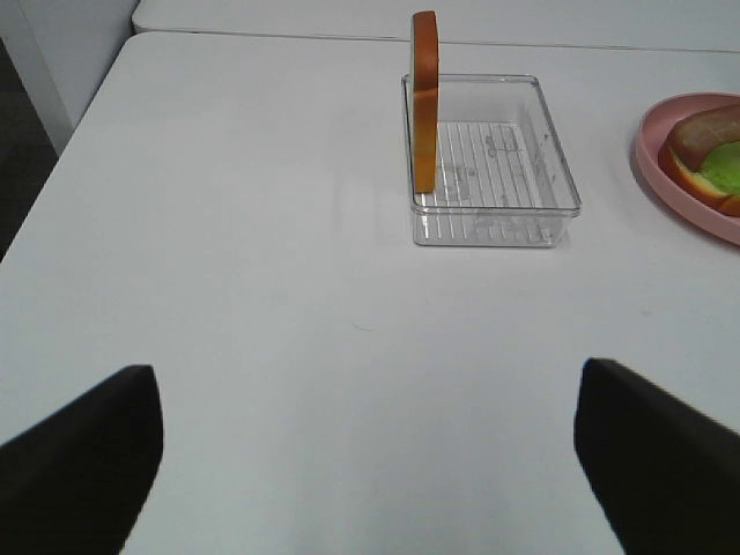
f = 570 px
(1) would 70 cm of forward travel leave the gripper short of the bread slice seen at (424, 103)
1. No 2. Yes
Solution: 1.
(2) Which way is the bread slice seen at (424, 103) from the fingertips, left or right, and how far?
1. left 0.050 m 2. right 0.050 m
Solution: 2.
